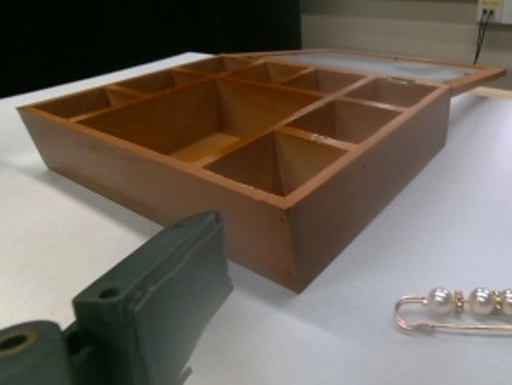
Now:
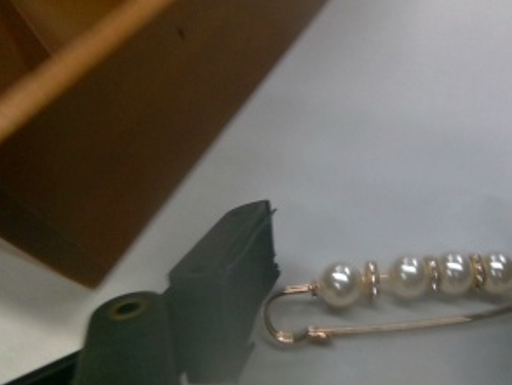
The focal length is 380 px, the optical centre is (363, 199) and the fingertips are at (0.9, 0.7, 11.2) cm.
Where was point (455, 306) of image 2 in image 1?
out of view
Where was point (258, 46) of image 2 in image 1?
[392, 180]
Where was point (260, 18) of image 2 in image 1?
[396, 166]
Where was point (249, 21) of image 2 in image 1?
[391, 167]
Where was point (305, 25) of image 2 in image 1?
[416, 173]
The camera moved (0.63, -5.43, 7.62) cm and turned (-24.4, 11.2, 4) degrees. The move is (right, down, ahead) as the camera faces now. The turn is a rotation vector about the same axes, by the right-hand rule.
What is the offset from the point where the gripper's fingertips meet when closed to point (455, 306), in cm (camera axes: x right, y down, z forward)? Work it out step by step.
Same point in image 1: out of view, so can't triangulate
Depth ≈ 10.7 cm
Right of the camera = (x − centre x) × depth / focal length = (455 − 363) × 10.7 / 380 = 2.6 cm
Down from the camera = (y − centre y) × depth / focal length = (306 − 199) × 10.7 / 380 = 3.0 cm
Offset = (right, down, depth) − fingertips = (2.6, 3.0, 10.7) − (0.9, 0.7, 11.2) = (1.7, 2.3, -0.5) cm
If I closed now, would that point be between the fingertips? no
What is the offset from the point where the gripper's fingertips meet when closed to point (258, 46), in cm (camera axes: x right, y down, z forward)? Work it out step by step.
Same point in image 1: (392, 180)
Lens distortion: small
With the camera's turn undone = (392, 180) rotated by (24.4, -11.2, -4) degrees = (307, 3)
Disparity in x = 307 − 258 = 49 px
Pixels from centre = 307 − 363 = -56 px
Depth = (focal length × move right − pixels from centre × move ahead) / disparity = (380 × 0.63 − (-56) × 7.62) / 49 = (239.4 − (-426.72)) / 49 = 666.12 / 49 = 13.6 cm
Right of the camera = (x − centre x) × depth / focal length = (258 − 363) × 13.6 / 380 = -3.8 cm
Down from the camera = (y − centre y) × depth / focal length = (46 − 199) × 13.6 / 380 = -5.5 cm
Offset = (right, down, depth) − fingertips = (-3.8, -5.5, 13.6) − (0.9, 0.7, 11.2) = (-4.7, -6.2, 2.4) cm
If I closed now, would that point be between the fingertips? no
